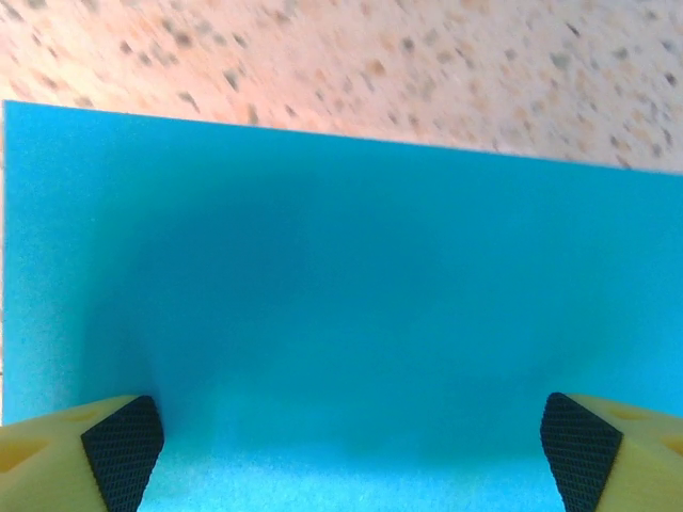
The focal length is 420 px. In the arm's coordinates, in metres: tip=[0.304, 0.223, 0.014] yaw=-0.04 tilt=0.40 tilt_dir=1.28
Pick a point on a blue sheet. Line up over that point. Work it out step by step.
Blue sheet: at (342, 299)
Where the gripper would land: (346, 405)
Error right in the image: about 0.000 m
Error up in the image: about 0.026 m
Image right, in the arm's axes = (cos(yaw), sin(yaw)) = (cos(-0.04), sin(-0.04)) = (0.999, -0.040)
Image up, in the arm's axes = (-sin(yaw), cos(yaw)) = (0.040, 0.999)
Move = error right * image right + error up * image up = 0.000 * (0.999, -0.040) + 0.026 * (0.040, 0.999) = (0.001, 0.026) m
Goal = tip + move = (0.304, 0.223) + (0.001, 0.026) = (0.305, 0.249) m
Length of the move = sqrt(0.001^2 + 0.026^2) = 0.026 m
Lined up already (within 0.02 m)? 0.026 >= 0.02, so no
